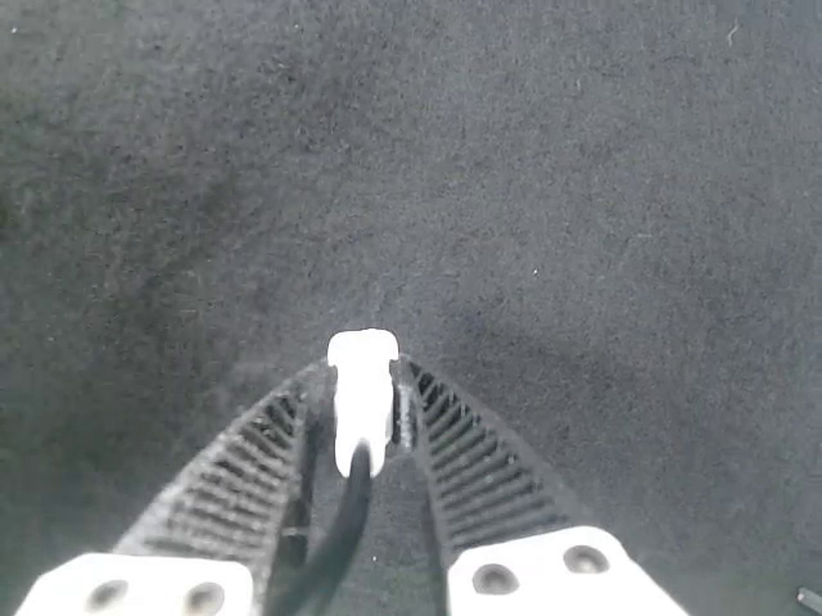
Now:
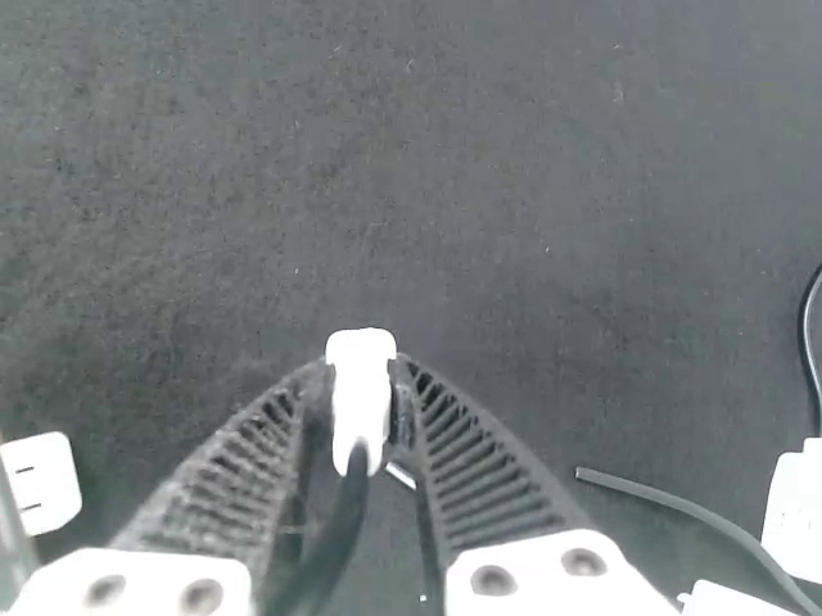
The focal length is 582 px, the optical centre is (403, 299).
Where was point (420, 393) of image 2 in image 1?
on the gripper
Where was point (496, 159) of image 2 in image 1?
[791, 186]
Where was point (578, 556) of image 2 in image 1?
on the gripper
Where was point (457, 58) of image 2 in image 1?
[778, 43]
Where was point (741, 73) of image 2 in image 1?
out of view
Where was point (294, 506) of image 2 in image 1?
on the gripper
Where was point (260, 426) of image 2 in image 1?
on the gripper
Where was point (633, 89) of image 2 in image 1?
out of view
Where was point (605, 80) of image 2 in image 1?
out of view
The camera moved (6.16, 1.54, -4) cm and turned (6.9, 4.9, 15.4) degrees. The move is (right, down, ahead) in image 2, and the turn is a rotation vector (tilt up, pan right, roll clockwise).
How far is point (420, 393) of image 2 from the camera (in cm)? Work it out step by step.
In image 1: it moves with the camera, so can't triangulate
Depth by eye ≈ 12.1 cm
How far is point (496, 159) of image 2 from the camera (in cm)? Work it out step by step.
In image 1: (791, 186)
Lens distortion: small
With the camera's turn undone = (791, 186) rotated by (-6.9, -4.9, -15.4) degrees = (684, 175)
Disparity in x = 684 − 496 = 188 px
Pixels from centre = 684 − 403 = 281 px
Depth = (focal length × move right − pixels from centre × move ahead) ÷ disparity = (582 × 6.16 − 281 × (-4)) ÷ 188 = (3585.12 − (-1124)) ÷ 188 = 4709.12 ÷ 188 = 25.0 cm
